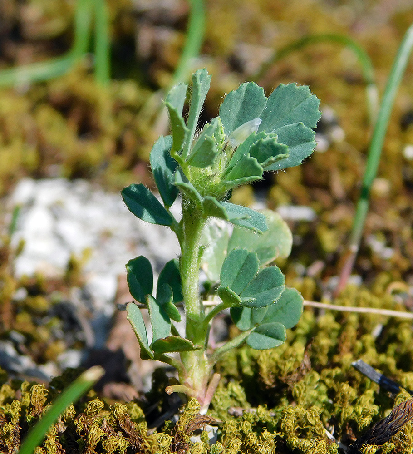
the dark green leaf at [196, 106] length (inches) = 0.4
the plant stem at [192, 269] - width (inches) = 0.1
